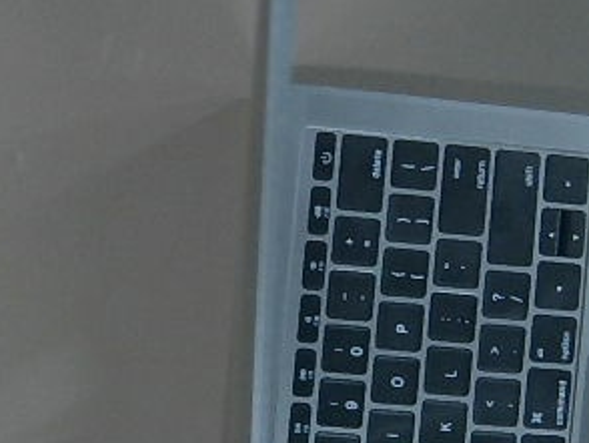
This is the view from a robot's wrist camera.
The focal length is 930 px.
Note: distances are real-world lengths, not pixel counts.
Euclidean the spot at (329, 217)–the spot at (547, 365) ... 0.094 meters
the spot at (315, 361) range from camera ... 0.321 meters
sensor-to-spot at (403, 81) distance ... 0.350 meters
